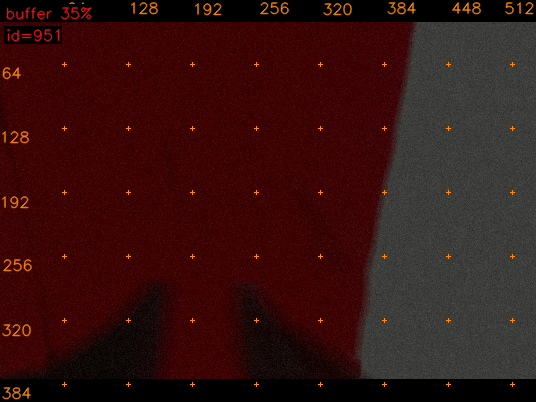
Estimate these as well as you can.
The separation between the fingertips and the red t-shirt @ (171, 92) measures 8.9 centimeters.
